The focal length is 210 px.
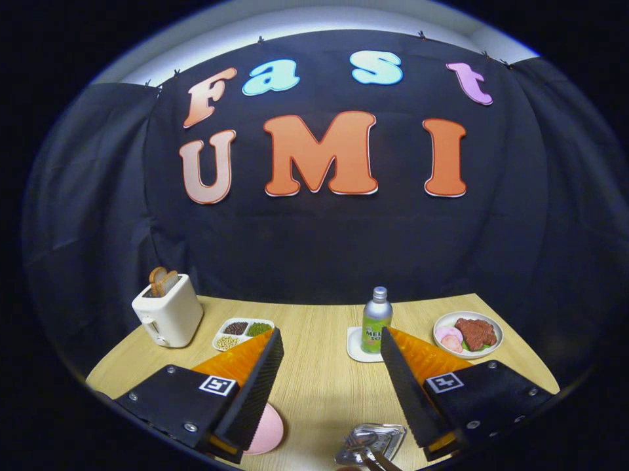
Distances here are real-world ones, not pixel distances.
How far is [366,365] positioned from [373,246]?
1.417 ft

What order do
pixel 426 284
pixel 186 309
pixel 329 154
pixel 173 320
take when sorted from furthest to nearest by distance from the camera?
1. pixel 426 284
2. pixel 329 154
3. pixel 186 309
4. pixel 173 320

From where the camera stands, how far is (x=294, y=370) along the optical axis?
387 mm

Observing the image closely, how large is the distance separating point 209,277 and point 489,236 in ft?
3.846

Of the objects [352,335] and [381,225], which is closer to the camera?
[352,335]

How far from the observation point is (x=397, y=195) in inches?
24.79

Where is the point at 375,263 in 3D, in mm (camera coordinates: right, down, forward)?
(206, 111, 707)

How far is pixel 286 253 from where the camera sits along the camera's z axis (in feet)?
2.489

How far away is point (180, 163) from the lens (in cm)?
74.4

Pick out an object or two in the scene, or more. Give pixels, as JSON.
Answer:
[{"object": "wire cutlery holder", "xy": [380, 439]}]

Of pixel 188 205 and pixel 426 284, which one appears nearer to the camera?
pixel 426 284

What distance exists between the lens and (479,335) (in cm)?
34.6

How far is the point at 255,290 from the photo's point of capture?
2.754ft

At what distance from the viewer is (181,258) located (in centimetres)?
88.5

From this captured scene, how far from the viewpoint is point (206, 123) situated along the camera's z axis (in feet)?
2.205

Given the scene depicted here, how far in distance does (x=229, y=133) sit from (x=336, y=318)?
0.822 meters

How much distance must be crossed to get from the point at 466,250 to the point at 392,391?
0.600m

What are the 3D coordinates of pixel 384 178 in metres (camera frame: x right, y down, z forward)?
(0.216, -0.207, 0.622)
